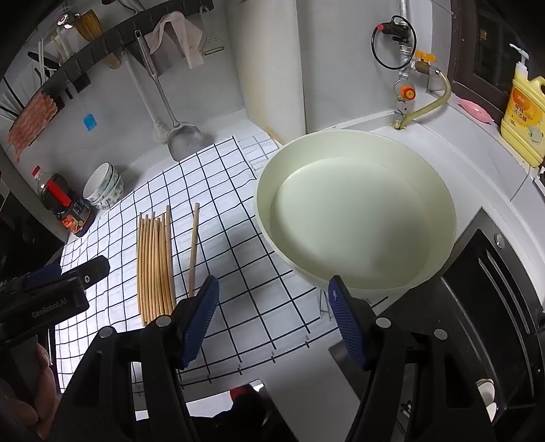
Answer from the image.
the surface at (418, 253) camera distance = 24.5 centimeters
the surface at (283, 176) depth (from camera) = 34.8 centimeters
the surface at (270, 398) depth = 19.9 centimeters
